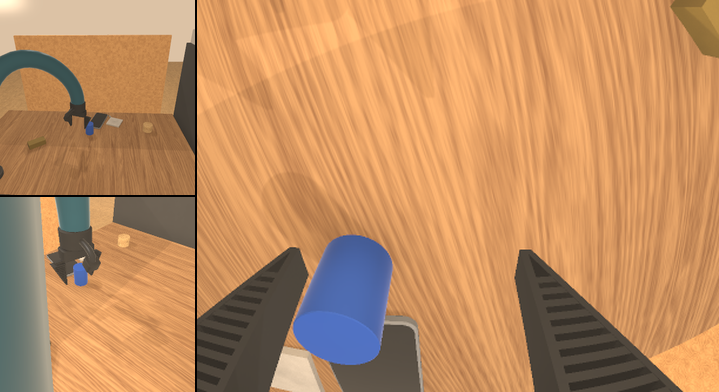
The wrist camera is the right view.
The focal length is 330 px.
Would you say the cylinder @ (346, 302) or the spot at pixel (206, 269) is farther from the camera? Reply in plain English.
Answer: Looks like the spot at pixel (206, 269).
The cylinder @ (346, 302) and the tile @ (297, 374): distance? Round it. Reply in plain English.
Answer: approx 18 centimeters
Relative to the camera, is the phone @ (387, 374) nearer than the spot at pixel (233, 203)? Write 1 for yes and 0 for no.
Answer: 0
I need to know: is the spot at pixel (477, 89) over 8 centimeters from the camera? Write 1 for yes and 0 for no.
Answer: 1
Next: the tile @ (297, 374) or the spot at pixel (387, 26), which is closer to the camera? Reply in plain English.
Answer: The spot at pixel (387, 26) is nearer the lens.
